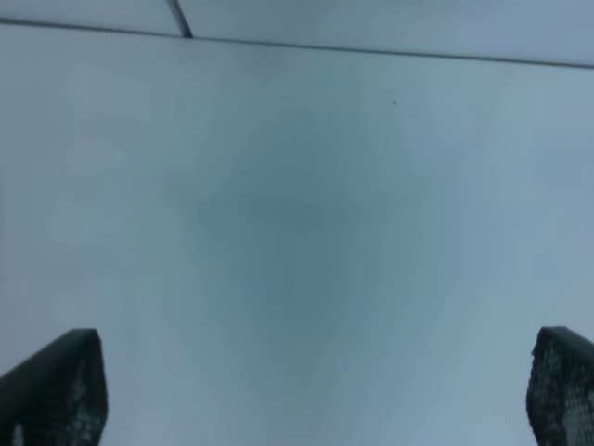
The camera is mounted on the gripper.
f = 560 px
The estimated depth of point (23, 150) from the camera is 32 cm.
Measured point to point, point (307, 175) and point (23, 150) are 16 cm apart.
Point (307, 175) sits 32 cm from the camera.
